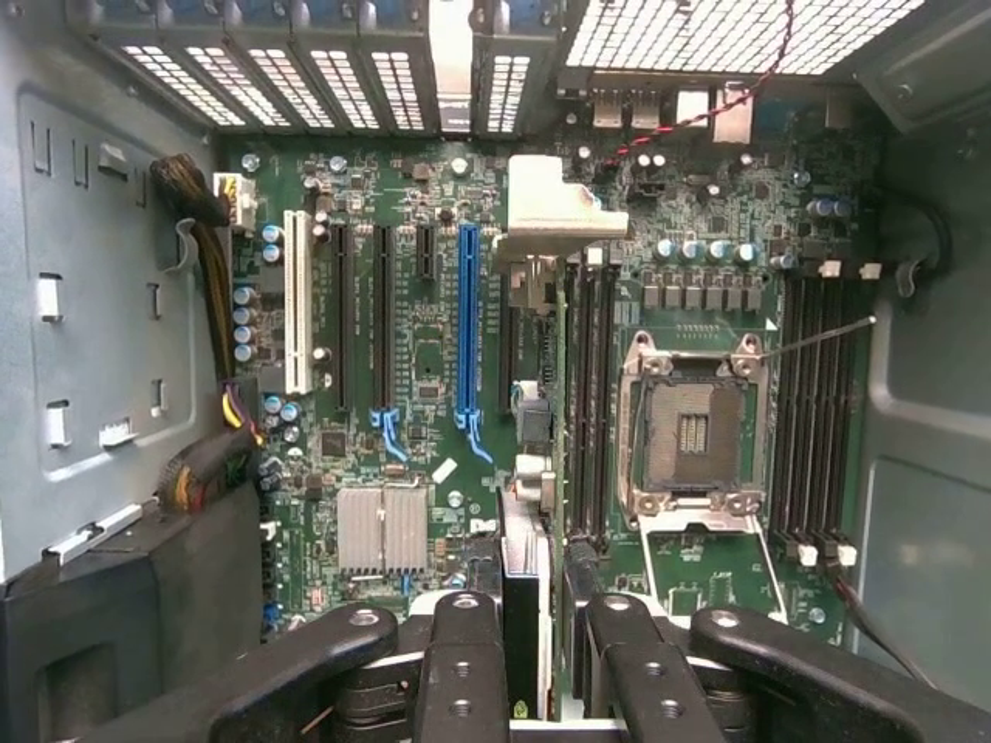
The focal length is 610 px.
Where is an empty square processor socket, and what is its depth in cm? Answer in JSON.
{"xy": [688, 432], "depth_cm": 31.1}
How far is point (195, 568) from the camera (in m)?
0.220
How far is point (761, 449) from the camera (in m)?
0.314
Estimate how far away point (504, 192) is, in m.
0.298
